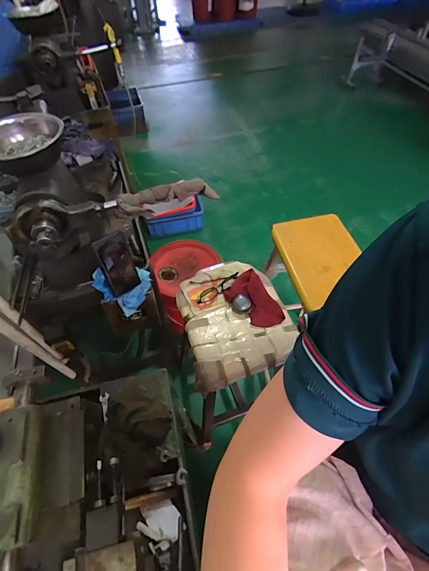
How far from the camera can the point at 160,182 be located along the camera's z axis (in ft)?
7.360

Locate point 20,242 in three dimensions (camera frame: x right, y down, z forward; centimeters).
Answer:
(-40.7, -9.1, 63.3)

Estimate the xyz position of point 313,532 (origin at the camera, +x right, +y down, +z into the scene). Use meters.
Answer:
(0.105, 0.261, 0.319)

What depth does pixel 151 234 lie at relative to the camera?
1.912 meters

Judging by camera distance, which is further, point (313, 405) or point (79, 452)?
point (79, 452)

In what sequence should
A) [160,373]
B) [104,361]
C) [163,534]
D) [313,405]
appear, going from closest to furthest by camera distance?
[313,405] < [163,534] < [160,373] < [104,361]

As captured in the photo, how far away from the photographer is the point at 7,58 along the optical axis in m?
1.406

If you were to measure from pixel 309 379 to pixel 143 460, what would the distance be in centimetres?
44.6

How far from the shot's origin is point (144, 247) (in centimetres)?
88.4

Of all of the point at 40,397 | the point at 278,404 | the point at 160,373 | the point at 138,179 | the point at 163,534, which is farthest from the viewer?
the point at 138,179

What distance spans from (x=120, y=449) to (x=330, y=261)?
639 millimetres

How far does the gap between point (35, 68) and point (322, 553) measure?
1.726 m

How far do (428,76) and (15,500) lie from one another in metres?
1.576

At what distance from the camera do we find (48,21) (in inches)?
48.40

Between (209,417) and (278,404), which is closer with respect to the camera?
(278,404)

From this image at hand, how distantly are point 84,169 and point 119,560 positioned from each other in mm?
872

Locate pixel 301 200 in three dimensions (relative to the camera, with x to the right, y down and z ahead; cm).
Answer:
(60.5, -59.6, 210.4)

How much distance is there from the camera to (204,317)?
0.753 m

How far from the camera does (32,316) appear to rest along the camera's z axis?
81.0 cm

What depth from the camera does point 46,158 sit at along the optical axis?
61.8 centimetres

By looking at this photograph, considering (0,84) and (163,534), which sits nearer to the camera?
(163,534)

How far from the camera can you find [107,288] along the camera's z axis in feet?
2.443

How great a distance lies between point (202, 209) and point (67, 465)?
64.35 inches
